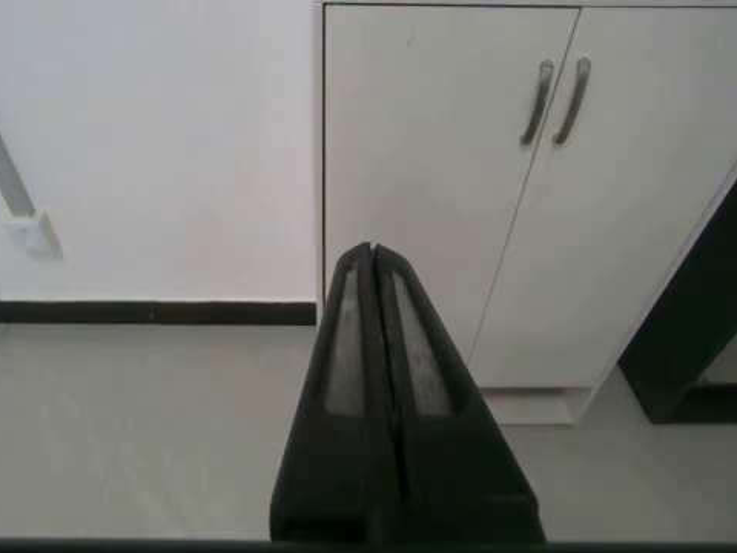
* **the surface at 446,234 observed depth:** 645 mm
* **z offset the surface at 59,364 from the surface at 100,195:** 133 mm
* **camera range to the surface at 177,119:** 795 mm
* **the surface at 260,309 range from camera:** 1091 mm
* **depth reading for the surface at 220,76:** 754 mm
* **depth of the surface at 181,458:** 892 mm
